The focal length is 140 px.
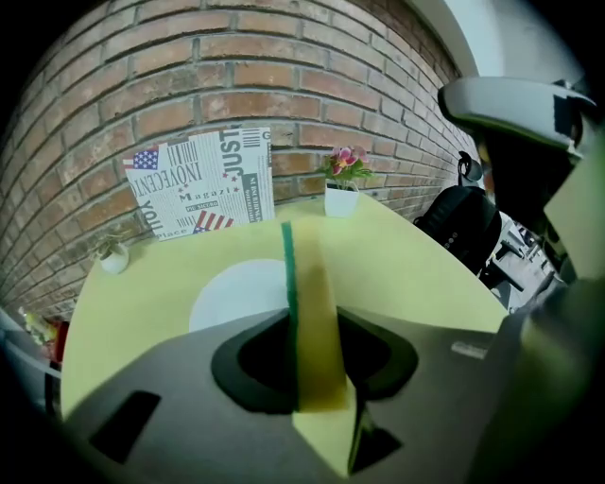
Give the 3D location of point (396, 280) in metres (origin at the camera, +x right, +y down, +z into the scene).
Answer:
(0.137, 0.060, 0.191)

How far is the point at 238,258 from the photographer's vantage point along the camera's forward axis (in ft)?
0.685

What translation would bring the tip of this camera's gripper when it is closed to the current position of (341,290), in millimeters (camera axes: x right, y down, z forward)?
(39, 13, 69)

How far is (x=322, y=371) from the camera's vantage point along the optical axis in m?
0.077

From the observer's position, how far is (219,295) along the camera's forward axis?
15.1cm

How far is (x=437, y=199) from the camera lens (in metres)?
0.469

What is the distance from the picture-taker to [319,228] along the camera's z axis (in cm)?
27.5

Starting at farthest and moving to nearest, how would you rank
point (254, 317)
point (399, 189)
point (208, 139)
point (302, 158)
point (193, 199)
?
point (399, 189) → point (302, 158) → point (193, 199) → point (208, 139) → point (254, 317)

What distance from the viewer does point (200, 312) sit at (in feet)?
0.422

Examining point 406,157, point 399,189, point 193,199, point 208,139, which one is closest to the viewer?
point 208,139

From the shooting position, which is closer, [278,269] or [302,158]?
[278,269]

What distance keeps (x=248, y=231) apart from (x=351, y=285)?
20.2 cm

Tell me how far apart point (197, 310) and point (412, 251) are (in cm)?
35.1

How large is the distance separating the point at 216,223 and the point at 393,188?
2.079ft

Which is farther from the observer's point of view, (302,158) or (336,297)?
(302,158)

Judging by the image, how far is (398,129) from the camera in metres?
0.343

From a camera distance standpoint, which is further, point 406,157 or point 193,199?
point 406,157

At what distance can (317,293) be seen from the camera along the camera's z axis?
105 millimetres

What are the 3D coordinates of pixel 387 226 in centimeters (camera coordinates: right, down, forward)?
(18.3, -3.2, 29.6)

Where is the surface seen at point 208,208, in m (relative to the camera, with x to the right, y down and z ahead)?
(-0.175, -0.058, 0.224)

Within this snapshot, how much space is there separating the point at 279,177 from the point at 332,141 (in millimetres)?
155

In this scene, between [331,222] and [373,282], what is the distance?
0.150 meters

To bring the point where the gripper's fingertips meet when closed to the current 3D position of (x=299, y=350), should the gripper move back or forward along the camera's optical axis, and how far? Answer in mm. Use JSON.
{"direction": "back", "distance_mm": 22}

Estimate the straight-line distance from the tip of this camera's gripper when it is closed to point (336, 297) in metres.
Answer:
0.071

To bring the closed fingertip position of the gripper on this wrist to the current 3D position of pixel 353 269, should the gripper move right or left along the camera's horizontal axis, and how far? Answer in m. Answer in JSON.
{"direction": "right", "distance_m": 0.062}

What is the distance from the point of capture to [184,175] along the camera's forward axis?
17.4 centimetres

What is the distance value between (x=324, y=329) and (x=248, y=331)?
0.178ft
